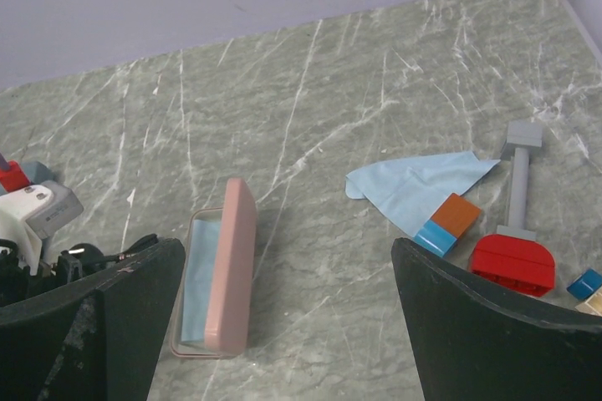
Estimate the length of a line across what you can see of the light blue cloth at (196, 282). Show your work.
True size ≈ 13.3 cm
Endpoints: (188, 342), (206, 221)
Apparent size = √((206 - 188)² + (342 - 221)²) = 122 px
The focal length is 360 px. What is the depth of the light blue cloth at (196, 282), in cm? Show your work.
Depth = focal length × true size / apparent size = 360 × 13.3 / 122 = 39.2 cm
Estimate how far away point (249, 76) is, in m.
0.550
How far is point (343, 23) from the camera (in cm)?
56.1
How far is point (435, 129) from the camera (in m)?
0.435
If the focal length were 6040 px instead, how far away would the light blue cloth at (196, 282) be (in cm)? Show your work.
Depth = focal length × true size / apparent size = 6040 × 13.3 / 122 = 658.5 cm
